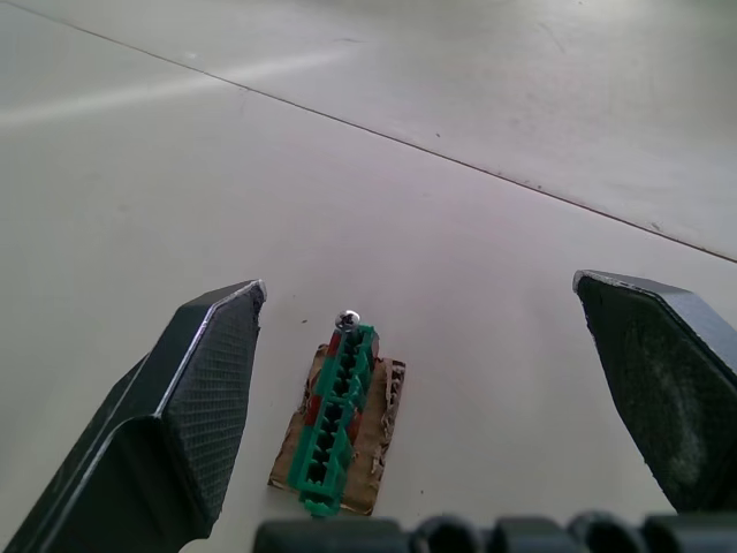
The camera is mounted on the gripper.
Okay, the point at 492,60 versus the point at 670,263: which one's closer to the camera? Reply in plain English.
=> Weighing the point at 492,60 against the point at 670,263 for camera distance, the nearer is the point at 670,263.
camera to the point at 443,436 distance pls
No need to be exact. Reply in plain English.
=> The scene depth at the point at 443,436 is 11 centimeters.
Determine whether the point at 401,418 is positioned at a distance of less than 20 centimeters from the camera.
=> Yes.
